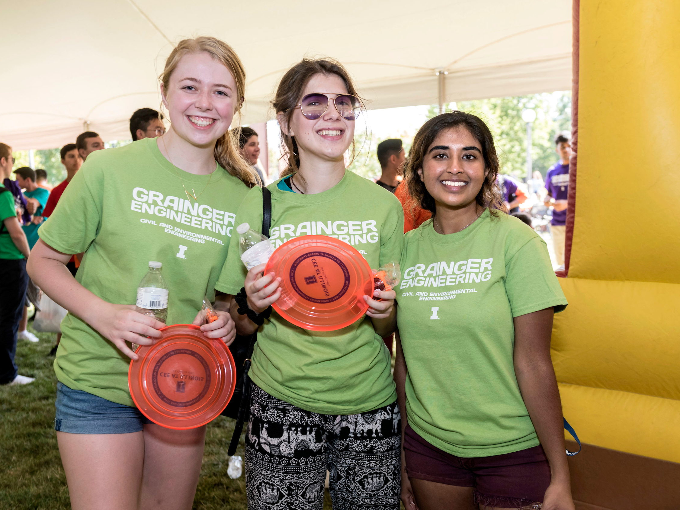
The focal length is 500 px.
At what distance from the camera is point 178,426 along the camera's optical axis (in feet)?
5.52

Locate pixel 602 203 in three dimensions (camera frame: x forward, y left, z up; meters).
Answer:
(2.03, -1.06, 0.21)

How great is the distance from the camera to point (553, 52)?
21.7ft

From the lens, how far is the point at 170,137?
191 centimetres

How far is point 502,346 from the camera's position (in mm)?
1710

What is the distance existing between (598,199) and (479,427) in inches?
41.7

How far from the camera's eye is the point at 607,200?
6.60ft

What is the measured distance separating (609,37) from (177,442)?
228 cm

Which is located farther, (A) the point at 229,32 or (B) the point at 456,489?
(A) the point at 229,32

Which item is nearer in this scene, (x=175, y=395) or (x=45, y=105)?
(x=175, y=395)

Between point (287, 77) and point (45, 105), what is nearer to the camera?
point (287, 77)

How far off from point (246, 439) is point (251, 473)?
11cm

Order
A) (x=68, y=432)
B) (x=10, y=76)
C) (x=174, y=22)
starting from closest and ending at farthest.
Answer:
(x=68, y=432) < (x=174, y=22) < (x=10, y=76)

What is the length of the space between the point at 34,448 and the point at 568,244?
174 inches

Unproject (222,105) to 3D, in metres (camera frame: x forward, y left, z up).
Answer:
(1.87, 0.44, 0.56)

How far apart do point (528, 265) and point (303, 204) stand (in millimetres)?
804

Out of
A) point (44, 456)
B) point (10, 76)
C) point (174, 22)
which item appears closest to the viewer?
point (44, 456)

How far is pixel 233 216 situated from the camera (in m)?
1.93

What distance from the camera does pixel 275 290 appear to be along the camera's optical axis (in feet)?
5.19

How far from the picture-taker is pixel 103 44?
23.2ft

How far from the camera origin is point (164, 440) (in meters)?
1.88

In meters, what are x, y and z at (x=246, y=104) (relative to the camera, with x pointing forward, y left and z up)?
(8.06, 1.51, 2.41)

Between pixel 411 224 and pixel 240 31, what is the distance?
5333 mm
